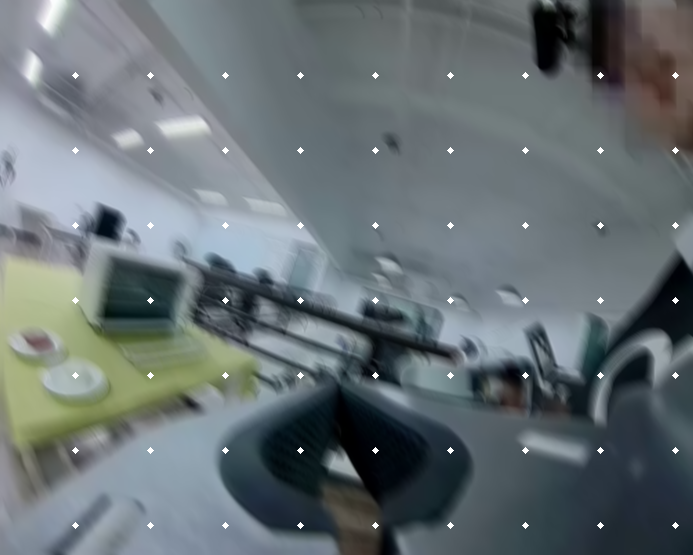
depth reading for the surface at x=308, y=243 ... 6.26 meters
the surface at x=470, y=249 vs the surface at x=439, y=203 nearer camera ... The surface at x=439, y=203
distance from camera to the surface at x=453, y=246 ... 5.25 meters
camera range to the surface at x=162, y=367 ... 0.47 meters
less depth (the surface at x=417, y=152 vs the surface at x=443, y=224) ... The surface at x=417, y=152
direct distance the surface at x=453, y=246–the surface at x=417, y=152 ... 3.18 meters
